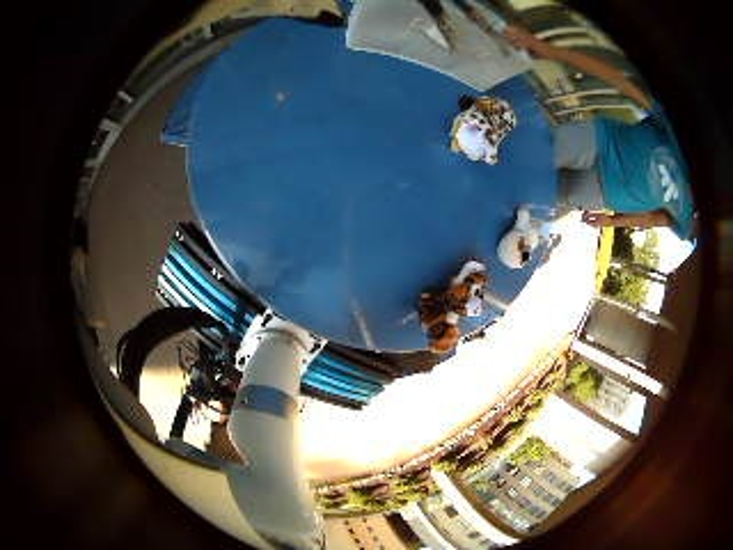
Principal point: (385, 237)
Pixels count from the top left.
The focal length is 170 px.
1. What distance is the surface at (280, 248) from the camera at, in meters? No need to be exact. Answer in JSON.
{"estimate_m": 0.22}
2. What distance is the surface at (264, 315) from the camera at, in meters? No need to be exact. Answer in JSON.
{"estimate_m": 0.26}
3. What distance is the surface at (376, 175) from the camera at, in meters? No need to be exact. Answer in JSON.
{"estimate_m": 0.24}
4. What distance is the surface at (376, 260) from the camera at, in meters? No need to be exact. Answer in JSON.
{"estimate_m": 0.27}
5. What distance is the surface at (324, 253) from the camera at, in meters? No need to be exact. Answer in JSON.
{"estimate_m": 0.24}
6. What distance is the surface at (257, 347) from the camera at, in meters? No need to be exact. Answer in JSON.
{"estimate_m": 0.25}
